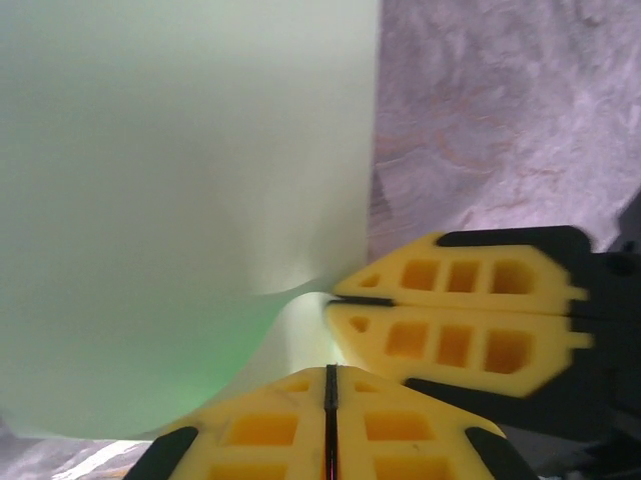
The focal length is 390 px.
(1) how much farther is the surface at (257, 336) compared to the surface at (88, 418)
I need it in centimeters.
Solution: 2.6
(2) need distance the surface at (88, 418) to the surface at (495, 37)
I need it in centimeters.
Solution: 16.6
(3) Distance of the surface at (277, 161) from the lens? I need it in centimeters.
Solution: 9.4
